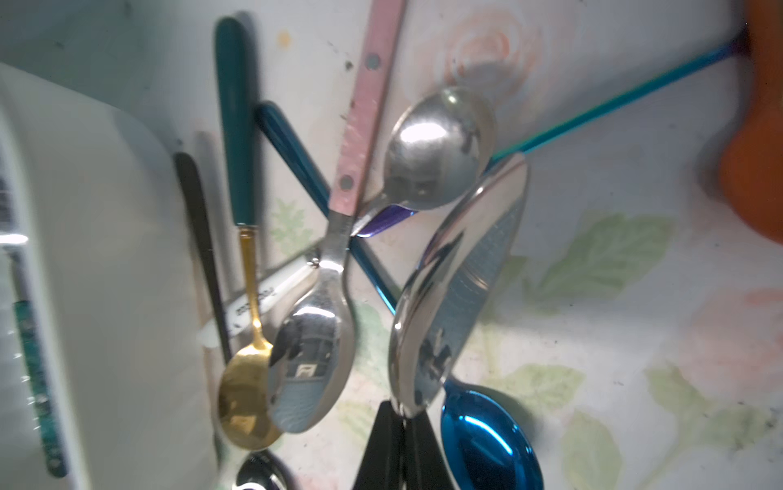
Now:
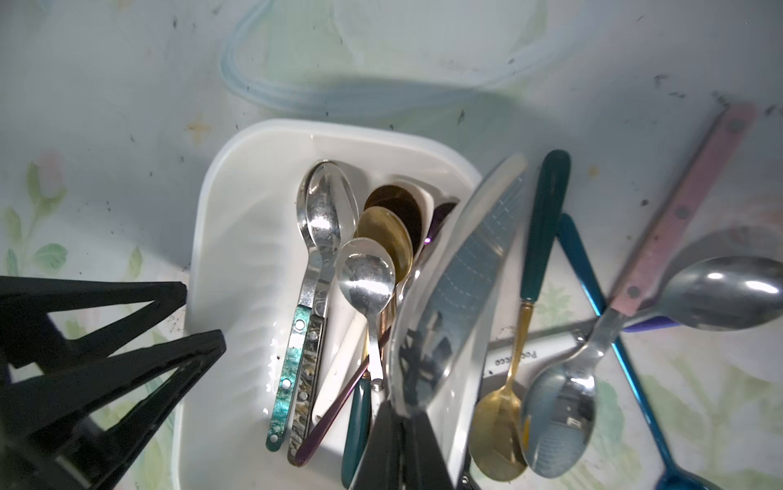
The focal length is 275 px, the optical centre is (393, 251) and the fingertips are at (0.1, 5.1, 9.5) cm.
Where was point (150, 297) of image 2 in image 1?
out of view
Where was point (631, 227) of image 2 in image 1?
[342, 102]
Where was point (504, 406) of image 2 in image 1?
[257, 362]
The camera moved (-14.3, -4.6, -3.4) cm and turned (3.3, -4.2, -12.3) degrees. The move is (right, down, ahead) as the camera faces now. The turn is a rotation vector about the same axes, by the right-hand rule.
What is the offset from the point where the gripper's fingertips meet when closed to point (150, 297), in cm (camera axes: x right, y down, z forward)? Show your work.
In image 1: out of view, so can't triangulate
Depth ~ 18.0 cm
Right of the camera ~ -16.0 cm
Down from the camera ~ 2.8 cm
From the fingertips = (right, down, depth) - fingertips = (-16.0, 2.8, 18.0) - (0.1, 5.1, 9.5) = (-16.1, -2.3, 8.5) cm
If I closed now, would that point be between the fingertips? no
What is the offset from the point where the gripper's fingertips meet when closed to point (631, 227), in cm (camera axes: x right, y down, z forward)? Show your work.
In image 1: (342, 102)
Lens distortion: small
Corrected for the turn = (342, 102) rotated by (-3.3, 4.2, 12.3) degrees = (394, 118)
Parallax in x = 394 - 631 = -237 px
Pixels from centre = 394 - 393 = 1 px
Depth = (focal length * move right - pixels from centre * move ahead) / parallax = (275 * (-14.3) - 1 * (-3.4)) / (-237) = (-3932.5 - (-3.4)) / (-237) = -3929.1 / (-237) = 16.6 cm
Right of the camera = (x - centre x) * depth / focal length = (631 - 393) * 16.6 / 275 = 14.4 cm
Down from the camera = (y - centre y) * depth / focal length = (227 - 251) * 16.6 / 275 = -1.4 cm
From the fingertips = (right, down, depth) - fingertips = (14.4, -1.4, 16.6) - (0.1, 5.1, 9.5) = (14.3, -6.5, 7.1) cm
If I closed now, would that point be between the fingertips? no
